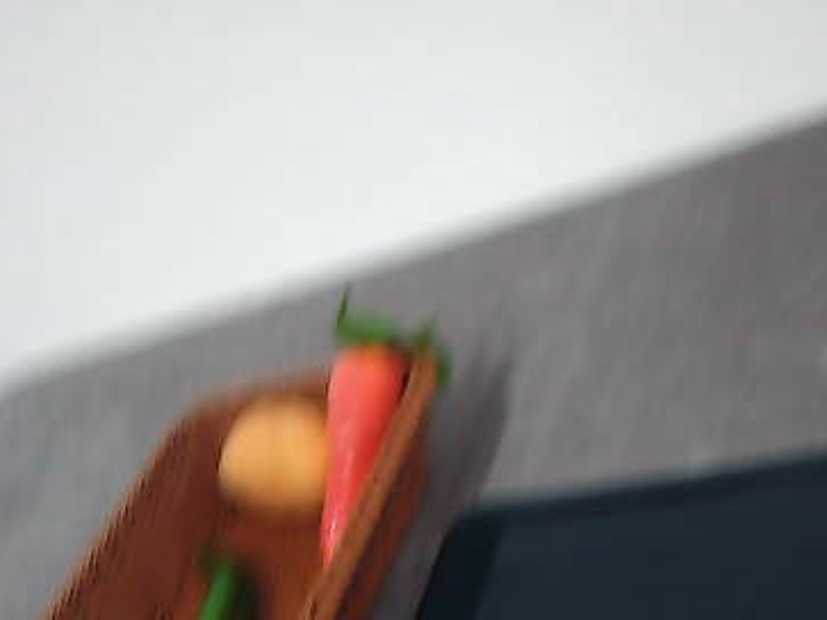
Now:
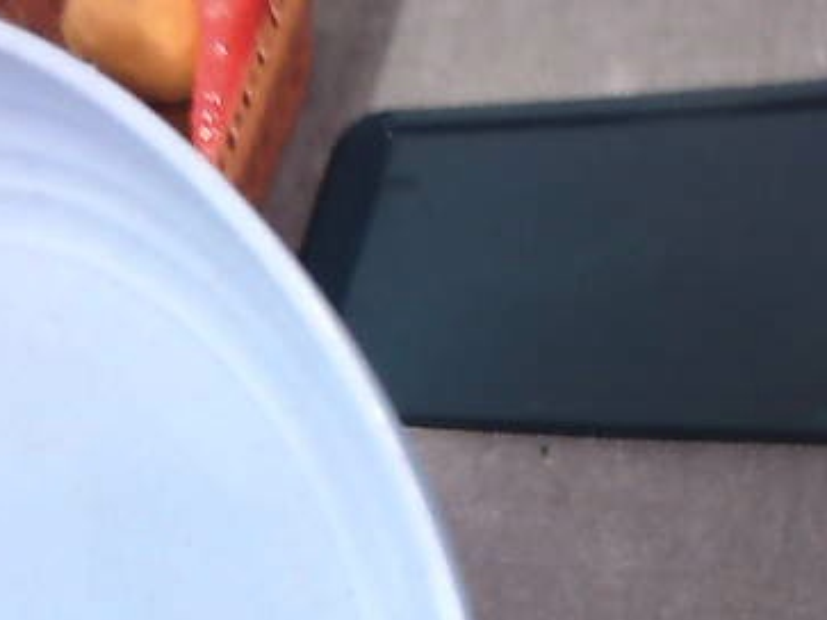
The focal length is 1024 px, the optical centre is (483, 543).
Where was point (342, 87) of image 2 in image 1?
[454, 492]
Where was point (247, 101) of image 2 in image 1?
[369, 497]
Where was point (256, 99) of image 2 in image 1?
[377, 494]
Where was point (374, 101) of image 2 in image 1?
[482, 498]
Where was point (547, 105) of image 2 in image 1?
[637, 485]
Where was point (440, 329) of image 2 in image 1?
out of view
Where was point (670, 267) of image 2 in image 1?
[766, 608]
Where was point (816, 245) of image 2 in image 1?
out of view
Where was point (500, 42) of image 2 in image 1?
[593, 442]
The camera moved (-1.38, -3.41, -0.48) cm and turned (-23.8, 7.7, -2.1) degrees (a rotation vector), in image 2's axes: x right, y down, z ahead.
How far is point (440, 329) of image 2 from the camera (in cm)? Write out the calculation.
In image 1: out of view, so can't triangulate
Estimated depth ≈ 43.4 cm
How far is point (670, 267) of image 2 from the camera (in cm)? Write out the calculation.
In image 1: (766, 608)
Lens distortion: small
With the camera's turn undone = (766, 608) rotated by (23.8, -7.7, 2.1) degrees = (638, 179)
Parallax in y = 179 - 267 = -88 px
Pixels from centre = 179 - 543 = -364 px
Depth = (focal length × move down - pixels from centre × move ahead) / parallax = (1024 × (-3.41) - (-364) × (-0.48)) / (-88) = (-3491.84 - 174.72) / (-88) = -3666.56 / (-88) = 41.7 cm
